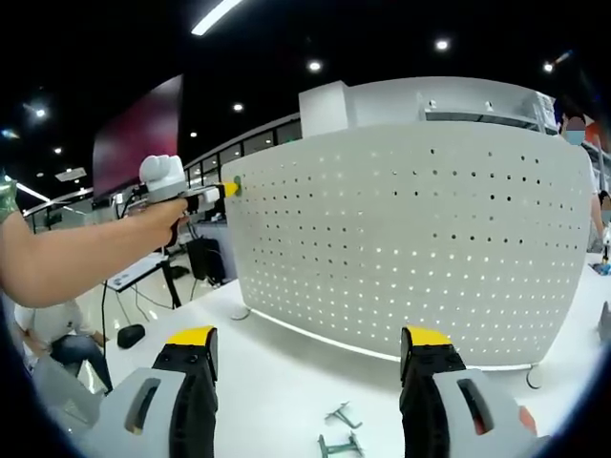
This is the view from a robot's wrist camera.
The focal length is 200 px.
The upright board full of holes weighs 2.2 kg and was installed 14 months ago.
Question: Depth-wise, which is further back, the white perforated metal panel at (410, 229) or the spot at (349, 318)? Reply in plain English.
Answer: Between the white perforated metal panel at (410, 229) and the spot at (349, 318), the greater distance from the camera belongs to the spot at (349, 318).

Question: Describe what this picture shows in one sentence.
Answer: A pale perforated board stands upright on a white table in a room with a dark ceiling, with two yellow-tipped gripper fingers in the foreground, small green pieces on the table and an arm holding a device at the left.

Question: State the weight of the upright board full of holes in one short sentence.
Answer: The board weighs 2.2 kg.

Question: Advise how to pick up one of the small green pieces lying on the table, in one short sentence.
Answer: Pinch it gently across its narrow stem and lift it straight up.

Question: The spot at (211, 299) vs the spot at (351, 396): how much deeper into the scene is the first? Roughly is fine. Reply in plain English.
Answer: The distance from the camera to the spot at (211, 299) exceeds that to the spot at (351, 396) by 33 cm.

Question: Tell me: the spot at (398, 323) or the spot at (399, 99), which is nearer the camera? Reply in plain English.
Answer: The spot at (398, 323) and the spot at (399, 99) differ in depth, and the closer of them is the spot at (398, 323).

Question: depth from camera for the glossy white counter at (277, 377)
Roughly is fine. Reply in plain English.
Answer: Measured from the camera, the glossy white counter at (277, 377) is 28 cm away.

